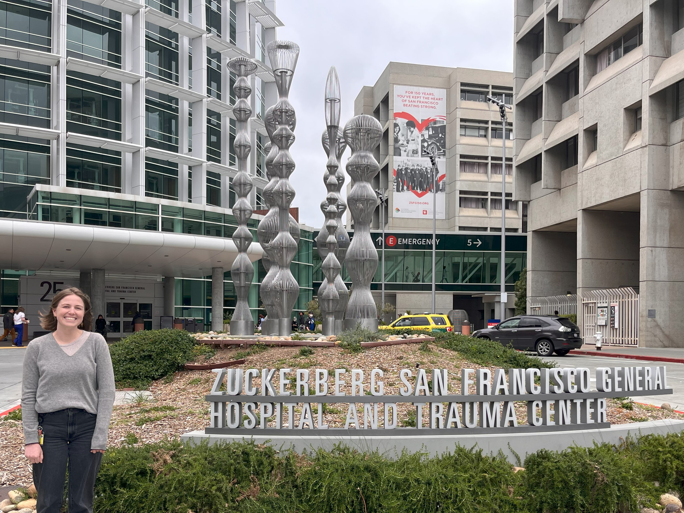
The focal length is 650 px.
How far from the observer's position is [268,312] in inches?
641

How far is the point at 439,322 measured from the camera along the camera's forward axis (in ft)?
90.9

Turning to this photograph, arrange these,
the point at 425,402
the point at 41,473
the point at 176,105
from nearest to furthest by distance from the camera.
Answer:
the point at 41,473
the point at 425,402
the point at 176,105

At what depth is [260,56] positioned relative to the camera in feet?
160

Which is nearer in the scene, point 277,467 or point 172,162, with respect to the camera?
point 277,467

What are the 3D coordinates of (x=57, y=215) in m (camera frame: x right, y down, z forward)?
(-12.75, -1.83, 28.93)

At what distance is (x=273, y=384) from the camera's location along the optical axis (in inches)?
283

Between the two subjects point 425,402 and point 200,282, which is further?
point 200,282

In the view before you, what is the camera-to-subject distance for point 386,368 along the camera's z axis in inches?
422

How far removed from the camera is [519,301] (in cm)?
4582

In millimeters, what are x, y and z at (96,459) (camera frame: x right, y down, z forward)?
(-1601, 1324, 4210)

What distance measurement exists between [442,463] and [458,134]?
66.6 meters

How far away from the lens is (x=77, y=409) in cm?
413

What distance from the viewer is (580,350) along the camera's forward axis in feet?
94.0

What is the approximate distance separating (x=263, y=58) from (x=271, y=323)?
37.8 m

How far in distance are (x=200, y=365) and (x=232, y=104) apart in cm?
3484

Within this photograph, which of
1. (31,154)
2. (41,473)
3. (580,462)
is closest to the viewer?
(41,473)

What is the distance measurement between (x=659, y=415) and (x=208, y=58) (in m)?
38.0

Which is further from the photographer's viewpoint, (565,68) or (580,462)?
(565,68)

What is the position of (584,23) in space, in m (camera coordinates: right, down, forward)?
(13.43, -12.88, 35.75)

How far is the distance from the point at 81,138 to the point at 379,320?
19.8 meters

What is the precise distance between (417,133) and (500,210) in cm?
1227

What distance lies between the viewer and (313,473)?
539 cm
